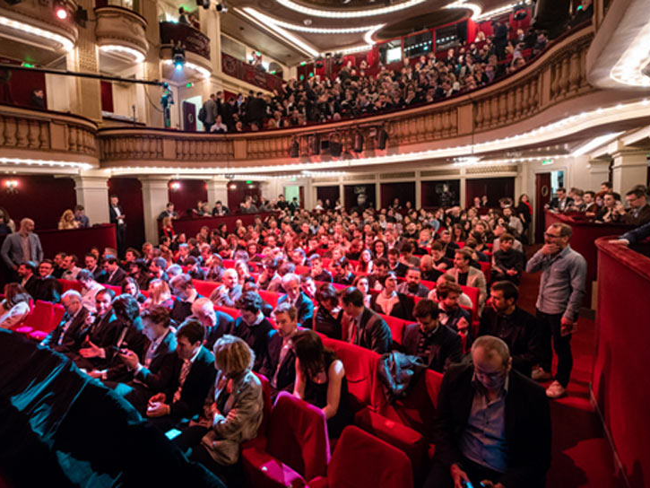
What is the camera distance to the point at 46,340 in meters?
3.76

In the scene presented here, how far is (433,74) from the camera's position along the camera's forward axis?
11000 mm

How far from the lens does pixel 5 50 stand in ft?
32.6

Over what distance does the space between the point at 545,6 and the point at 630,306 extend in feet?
11.7

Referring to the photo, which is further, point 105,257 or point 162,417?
point 105,257

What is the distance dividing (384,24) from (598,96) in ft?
57.1

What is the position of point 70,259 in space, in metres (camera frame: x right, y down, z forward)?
(-4.29, 0.26, 5.87)

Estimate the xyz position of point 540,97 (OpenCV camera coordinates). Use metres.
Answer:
(3.48, -2.40, 6.56)

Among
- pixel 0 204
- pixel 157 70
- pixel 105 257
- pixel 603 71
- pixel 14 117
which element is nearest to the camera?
pixel 603 71

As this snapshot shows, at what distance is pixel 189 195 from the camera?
50.9ft

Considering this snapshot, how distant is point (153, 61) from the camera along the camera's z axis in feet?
42.4

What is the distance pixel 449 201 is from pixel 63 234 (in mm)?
15333

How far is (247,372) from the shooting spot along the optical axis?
7.27 ft

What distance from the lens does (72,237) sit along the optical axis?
745 cm

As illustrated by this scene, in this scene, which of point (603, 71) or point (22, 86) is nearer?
point (603, 71)

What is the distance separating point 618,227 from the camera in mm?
5434

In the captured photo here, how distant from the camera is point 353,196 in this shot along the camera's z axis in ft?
68.4

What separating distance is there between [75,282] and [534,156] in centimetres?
1371

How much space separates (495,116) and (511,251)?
158 inches

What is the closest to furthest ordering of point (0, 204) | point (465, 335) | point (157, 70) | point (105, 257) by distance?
point (465, 335) < point (105, 257) < point (0, 204) < point (157, 70)

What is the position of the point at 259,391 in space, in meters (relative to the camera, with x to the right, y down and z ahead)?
(-0.40, 0.88, 2.19)

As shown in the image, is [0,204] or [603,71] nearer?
[603,71]

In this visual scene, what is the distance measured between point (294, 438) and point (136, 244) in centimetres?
1304
